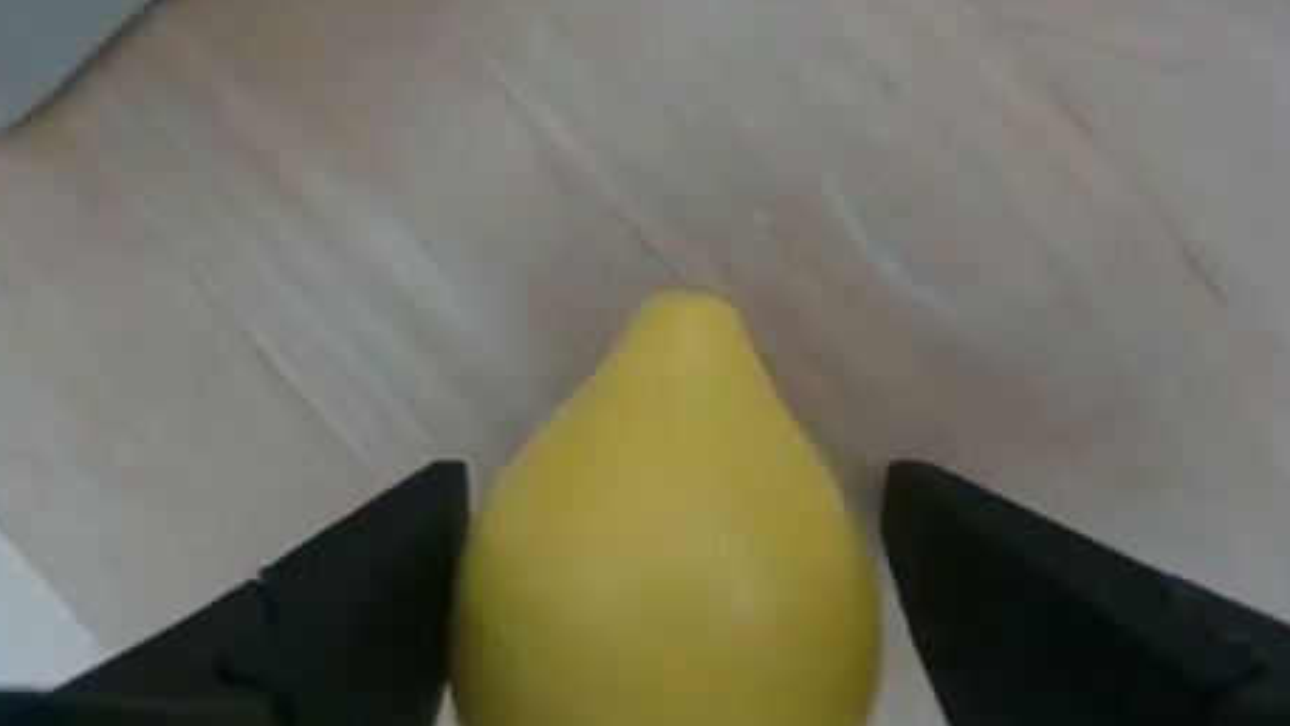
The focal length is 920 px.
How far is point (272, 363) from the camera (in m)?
0.121
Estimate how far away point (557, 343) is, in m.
0.116
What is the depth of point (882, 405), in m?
0.111
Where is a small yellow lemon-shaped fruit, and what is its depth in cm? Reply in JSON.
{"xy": [667, 583], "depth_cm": 8.6}
